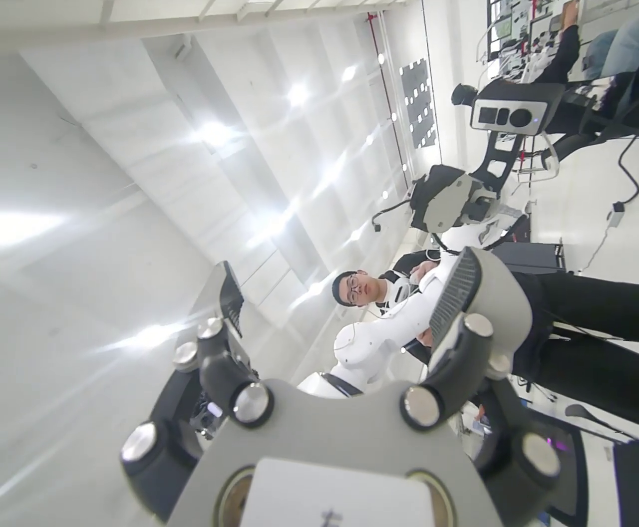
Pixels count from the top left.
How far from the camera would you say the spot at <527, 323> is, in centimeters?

7.6

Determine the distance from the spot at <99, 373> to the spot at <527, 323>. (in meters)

4.644

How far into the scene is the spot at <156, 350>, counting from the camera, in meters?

3.334

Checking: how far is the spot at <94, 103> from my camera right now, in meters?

2.597

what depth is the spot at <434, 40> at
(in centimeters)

527.7

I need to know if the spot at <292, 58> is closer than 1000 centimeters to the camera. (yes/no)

Yes

